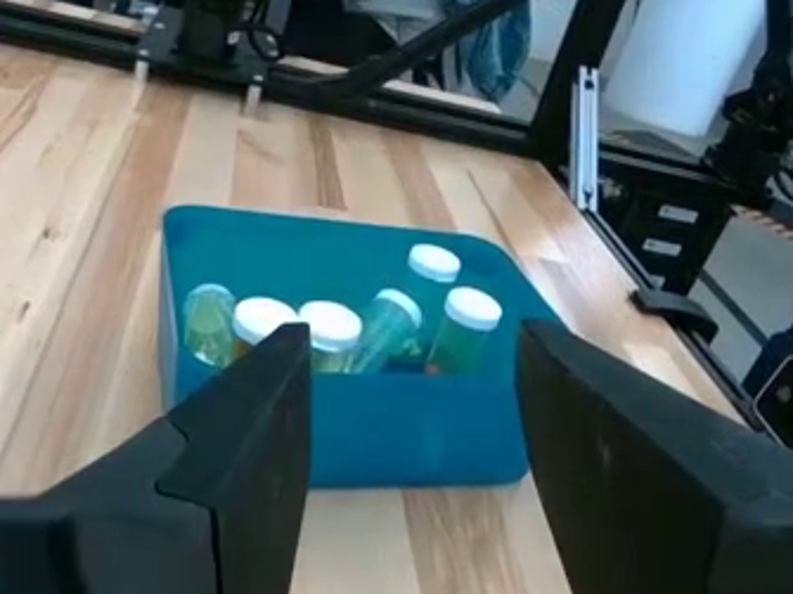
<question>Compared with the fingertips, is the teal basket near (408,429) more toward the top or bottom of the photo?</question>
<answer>bottom</answer>
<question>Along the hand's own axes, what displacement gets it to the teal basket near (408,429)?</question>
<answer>0.012 m to the right / 0.138 m down / 0.181 m forward</answer>
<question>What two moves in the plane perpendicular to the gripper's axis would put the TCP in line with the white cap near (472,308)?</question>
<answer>0.047 m to the right / 0.112 m down</answer>
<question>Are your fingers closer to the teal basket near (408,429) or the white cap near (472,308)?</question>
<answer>the teal basket</answer>
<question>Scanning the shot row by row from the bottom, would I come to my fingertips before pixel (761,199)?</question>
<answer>yes</answer>
